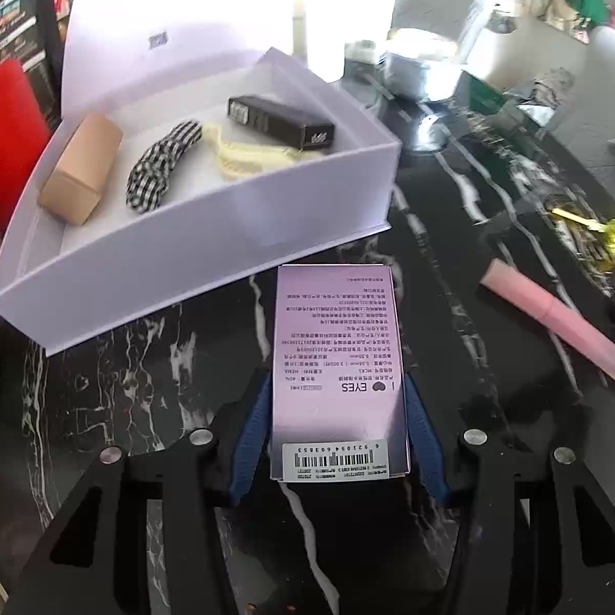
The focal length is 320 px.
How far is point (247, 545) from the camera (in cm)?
9.4
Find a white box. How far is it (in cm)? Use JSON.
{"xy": [65, 283], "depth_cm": 10.4}
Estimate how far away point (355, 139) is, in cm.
16.6
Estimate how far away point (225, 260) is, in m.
0.145
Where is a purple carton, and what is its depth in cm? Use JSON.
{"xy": [340, 427], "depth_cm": 10.4}
